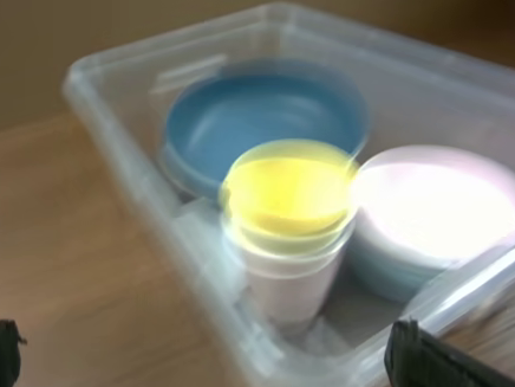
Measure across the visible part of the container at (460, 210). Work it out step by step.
Real span ~ 13.0 cm
Edge pixels: (352, 248), (505, 168)
Span in pixels = sqrt((505 - 352)**2 + (248 - 168)**2) = 173 px
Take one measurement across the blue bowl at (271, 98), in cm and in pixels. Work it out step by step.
Real span ~ 20.9 cm
Edge pixels: (161, 152), (357, 89)
Span in pixels = sqrt((357 - 161)**2 + (152 - 89)**2) = 206 px
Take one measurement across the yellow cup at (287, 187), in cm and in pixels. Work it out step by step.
Real span ~ 7.4 cm
Edge pixels: (222, 187), (349, 187)
Span in pixels = 349 - 222 = 127 px
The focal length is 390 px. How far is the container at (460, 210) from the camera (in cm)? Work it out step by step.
Distance = focal length * real span / span in pixels = 390 * 13.0 / 173 = 29.3 cm
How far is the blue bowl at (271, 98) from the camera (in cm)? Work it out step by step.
Distance = focal length * real span / span in pixels = 390 * 20.9 / 206 = 39.6 cm
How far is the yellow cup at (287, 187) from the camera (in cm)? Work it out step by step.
Distance = focal length * real span / span in pixels = 390 * 7.4 / 127 = 22.7 cm
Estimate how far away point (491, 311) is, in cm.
28.4
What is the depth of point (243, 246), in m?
0.237
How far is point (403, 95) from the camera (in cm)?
35.1
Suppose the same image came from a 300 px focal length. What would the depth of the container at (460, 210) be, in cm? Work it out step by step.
Distance = focal length * real span / span in pixels = 300 * 13.0 / 173 = 22.5 cm
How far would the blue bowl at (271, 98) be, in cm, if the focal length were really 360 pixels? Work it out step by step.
Distance = focal length * real span / span in pixels = 360 * 20.9 / 206 = 36.5 cm
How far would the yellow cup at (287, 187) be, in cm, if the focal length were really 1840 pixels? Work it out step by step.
Distance = focal length * real span / span in pixels = 1840 * 7.4 / 127 = 107.2 cm
